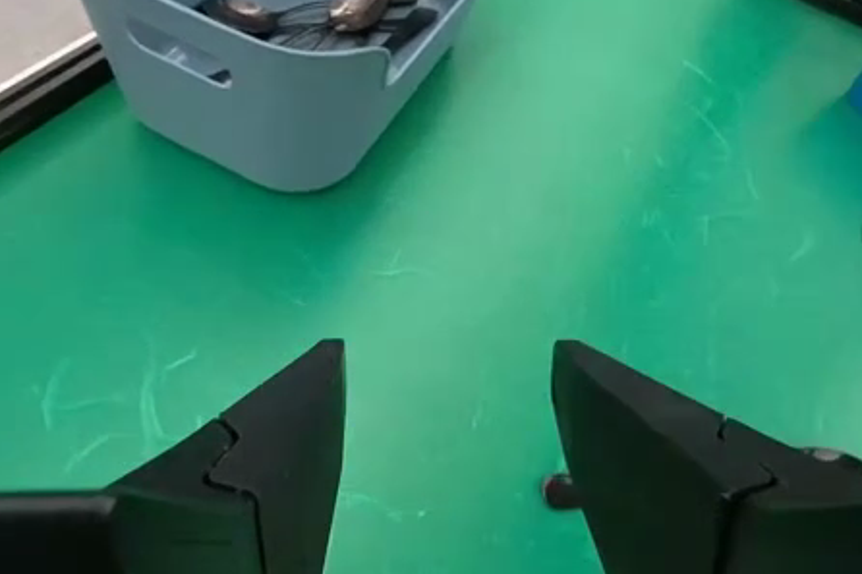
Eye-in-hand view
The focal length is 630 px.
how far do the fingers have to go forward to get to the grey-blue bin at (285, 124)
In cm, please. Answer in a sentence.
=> The axial distance from the jaws to the grey-blue bin at (285, 124) is 21.6 centimetres.
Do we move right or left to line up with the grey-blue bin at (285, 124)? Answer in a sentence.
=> To center on the grey-blue bin at (285, 124), the arm must translate left.
